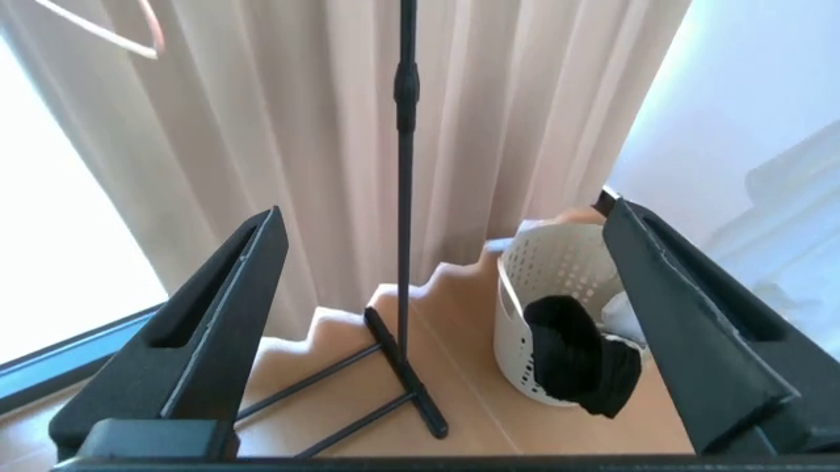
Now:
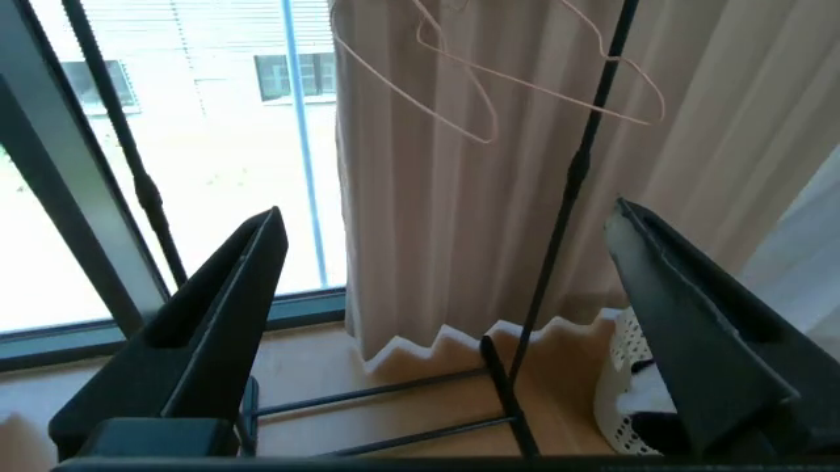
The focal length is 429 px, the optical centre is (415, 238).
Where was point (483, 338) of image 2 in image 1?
[366, 311]
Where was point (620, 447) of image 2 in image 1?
[528, 392]
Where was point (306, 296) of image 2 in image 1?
[132, 320]
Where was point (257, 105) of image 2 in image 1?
out of view
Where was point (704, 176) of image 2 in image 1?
[560, 76]
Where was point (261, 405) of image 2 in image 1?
out of view
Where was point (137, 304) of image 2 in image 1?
out of view
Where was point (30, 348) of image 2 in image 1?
out of view
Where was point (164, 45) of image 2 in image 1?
out of view
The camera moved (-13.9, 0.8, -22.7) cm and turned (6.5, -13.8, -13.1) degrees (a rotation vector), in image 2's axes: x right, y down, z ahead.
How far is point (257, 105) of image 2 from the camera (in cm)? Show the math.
Same point in image 1: out of view, so can't triangulate
Depth by eye ≈ 106.2 cm
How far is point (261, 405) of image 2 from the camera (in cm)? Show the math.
Same point in image 1: out of view, so can't triangulate
Depth by eye ≈ 127.9 cm
